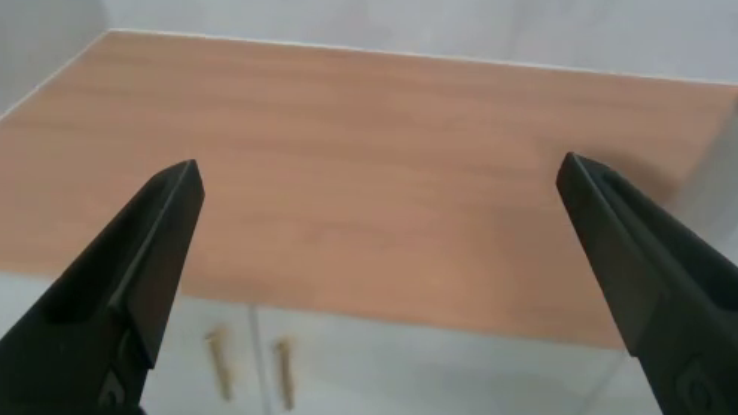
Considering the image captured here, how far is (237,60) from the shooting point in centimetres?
86.1

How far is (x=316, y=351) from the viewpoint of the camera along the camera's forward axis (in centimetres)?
57.4

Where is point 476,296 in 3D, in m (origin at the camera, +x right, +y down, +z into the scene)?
(0.112, 0.093, 0.514)

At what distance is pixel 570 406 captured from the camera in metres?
0.628

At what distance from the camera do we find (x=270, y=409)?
728mm

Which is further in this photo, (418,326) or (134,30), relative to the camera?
(134,30)

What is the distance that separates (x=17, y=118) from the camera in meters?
0.688

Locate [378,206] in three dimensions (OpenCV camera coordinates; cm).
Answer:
(1.2, -0.2, 60.3)

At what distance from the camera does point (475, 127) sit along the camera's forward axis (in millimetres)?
758

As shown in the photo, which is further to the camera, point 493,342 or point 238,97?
point 238,97

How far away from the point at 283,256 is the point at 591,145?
0.504 metres

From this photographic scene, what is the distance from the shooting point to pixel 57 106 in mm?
717

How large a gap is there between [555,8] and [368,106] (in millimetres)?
391

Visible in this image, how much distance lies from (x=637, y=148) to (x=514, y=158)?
0.208 m

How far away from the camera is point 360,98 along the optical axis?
795 mm

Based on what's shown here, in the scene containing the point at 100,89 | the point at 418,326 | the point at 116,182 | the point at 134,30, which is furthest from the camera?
the point at 134,30

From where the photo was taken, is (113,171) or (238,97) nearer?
(113,171)

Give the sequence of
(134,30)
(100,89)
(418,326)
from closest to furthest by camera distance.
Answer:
(418,326)
(100,89)
(134,30)

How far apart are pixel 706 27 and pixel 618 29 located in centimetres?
14.9

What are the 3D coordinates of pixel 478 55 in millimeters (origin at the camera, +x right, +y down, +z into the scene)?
(210, -292, 936)

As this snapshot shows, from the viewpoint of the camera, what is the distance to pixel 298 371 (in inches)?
24.32

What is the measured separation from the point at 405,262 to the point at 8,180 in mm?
508

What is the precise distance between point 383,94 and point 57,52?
0.563m
